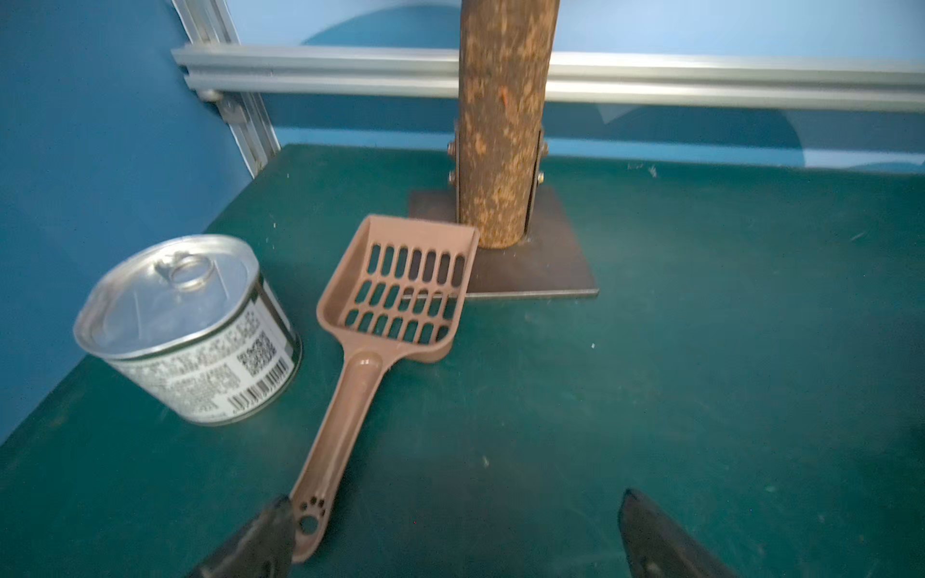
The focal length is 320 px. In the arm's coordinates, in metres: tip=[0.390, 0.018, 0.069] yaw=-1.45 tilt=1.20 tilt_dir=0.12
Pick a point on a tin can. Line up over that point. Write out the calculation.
Tin can: pixel (184, 325)
Going straight down, the gripper lands at: (457, 536)
Gap right in the picture ≈ -0.118 m
Gap up in the picture ≈ 0.065 m
Picture right, in the arm's axes = (cos(yaw), sin(yaw)) = (cos(-1.45), sin(-1.45)) = (0.121, -0.993)
Picture up, in the arm's axes = (-sin(yaw), cos(yaw)) = (0.993, 0.121)
Move = gap right × picture right + gap up × picture up = -0.118 × (0.121, -0.993) + 0.065 × (0.993, 0.121) = (0.050, 0.125) m
Target = tip + move = (0.390, 0.018) + (0.050, 0.125) = (0.440, 0.143) m
Distance to move = √(0.050² + 0.125²) = 0.135 m
Lined up before the move (within 0.02 m)? 0.135 ≥ 0.02, so no
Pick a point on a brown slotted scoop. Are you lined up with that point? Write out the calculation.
Brown slotted scoop: pixel (396, 295)
Going straight down, the gripper lands at: (457, 536)
Gap right in the picture ≈ -0.042 m
Gap up in the picture ≈ 0.131 m
Picture right, in the arm's axes = (cos(yaw), sin(yaw)) = (cos(-1.45), sin(-1.45)) = (0.121, -0.993)
Picture up, in the arm's axes = (-sin(yaw), cos(yaw)) = (0.993, 0.121)
Move = gap right × picture right + gap up × picture up = -0.042 × (0.121, -0.993) + 0.131 × (0.993, 0.121) = (0.125, 0.058) m
Target = tip + move = (0.390, 0.018) + (0.125, 0.058) = (0.515, 0.076) m
Distance to move = √(0.125² + 0.058²) = 0.138 m
Lined up (within 0.02 m)? 0.138 ≥ 0.02, so no
